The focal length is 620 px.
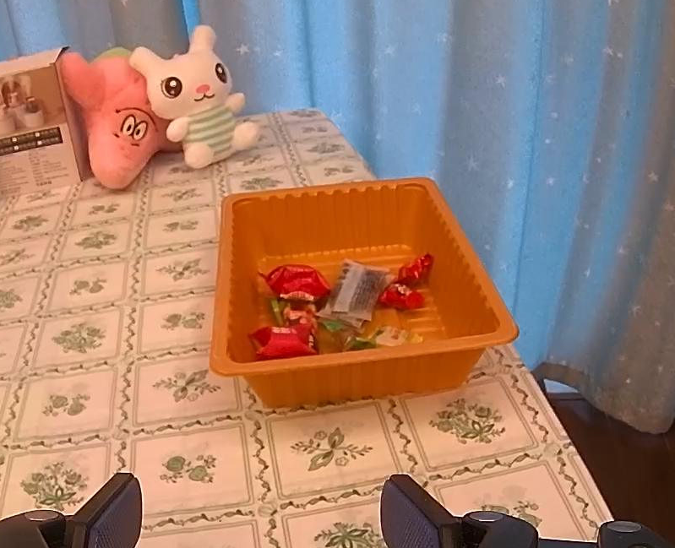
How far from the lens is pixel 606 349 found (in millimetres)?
1384

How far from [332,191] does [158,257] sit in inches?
7.86

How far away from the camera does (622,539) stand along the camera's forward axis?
80 mm

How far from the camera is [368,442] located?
0.44 metres

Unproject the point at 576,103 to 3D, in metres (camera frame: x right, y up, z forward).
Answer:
(0.448, 0.321, 1.094)

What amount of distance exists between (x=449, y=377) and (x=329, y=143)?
517 mm

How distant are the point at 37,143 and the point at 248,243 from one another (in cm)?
40.7

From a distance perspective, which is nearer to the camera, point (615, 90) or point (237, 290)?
point (237, 290)

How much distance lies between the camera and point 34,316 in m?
0.58

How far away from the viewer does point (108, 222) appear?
74.0 cm

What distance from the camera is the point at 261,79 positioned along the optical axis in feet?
3.39

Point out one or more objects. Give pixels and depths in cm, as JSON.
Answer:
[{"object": "tabletop", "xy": [61, 344], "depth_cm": 54.8}]

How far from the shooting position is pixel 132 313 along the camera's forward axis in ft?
1.91

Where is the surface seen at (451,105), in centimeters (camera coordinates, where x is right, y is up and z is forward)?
(20.8, 30.4, 110.3)

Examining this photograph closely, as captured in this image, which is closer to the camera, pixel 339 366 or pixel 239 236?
pixel 339 366

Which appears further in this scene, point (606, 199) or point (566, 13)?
point (606, 199)

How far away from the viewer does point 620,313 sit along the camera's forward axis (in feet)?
4.34

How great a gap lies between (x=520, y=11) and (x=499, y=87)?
140 mm
